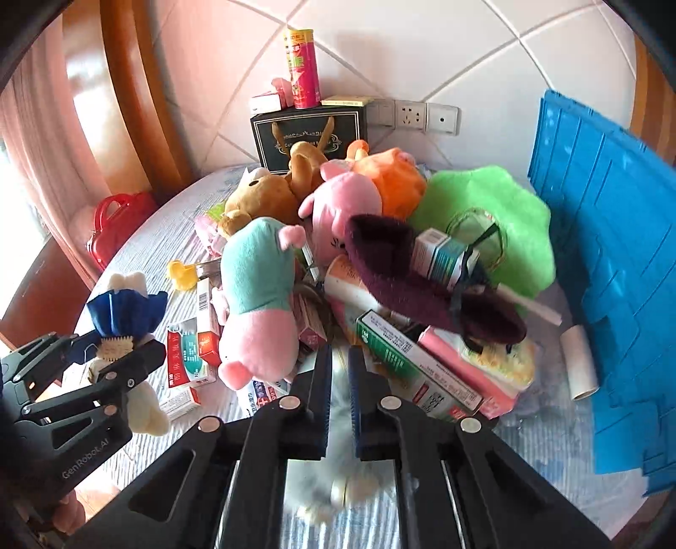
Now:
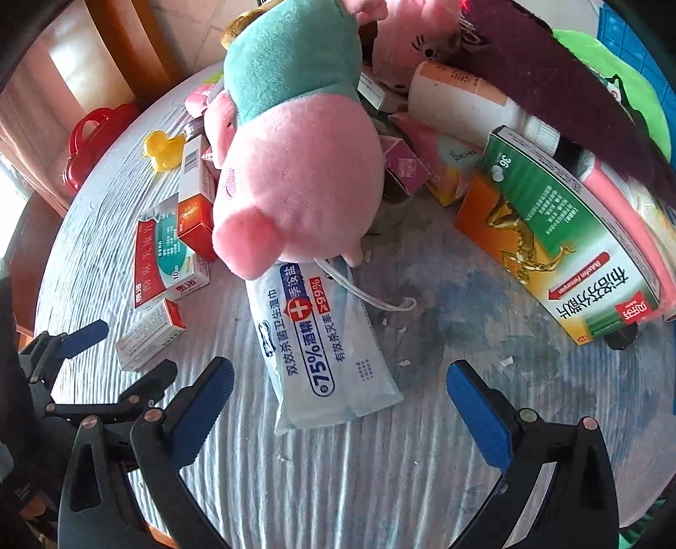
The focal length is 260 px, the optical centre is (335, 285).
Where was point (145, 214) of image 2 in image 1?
[172, 326]
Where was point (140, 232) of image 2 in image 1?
[170, 339]
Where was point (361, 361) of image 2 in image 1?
hidden
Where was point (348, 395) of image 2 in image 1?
hidden
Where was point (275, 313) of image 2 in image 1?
[252, 404]
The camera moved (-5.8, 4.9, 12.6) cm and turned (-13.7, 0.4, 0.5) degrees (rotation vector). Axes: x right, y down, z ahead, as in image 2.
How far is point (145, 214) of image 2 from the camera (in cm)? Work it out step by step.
In image 1: (172, 326)
Lens distortion: too large to triangulate
Depth by eye: about 17.1 cm
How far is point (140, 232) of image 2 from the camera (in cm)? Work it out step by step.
In image 1: (170, 339)
Lens distortion: too large to triangulate
Depth by eye: about 16.3 cm
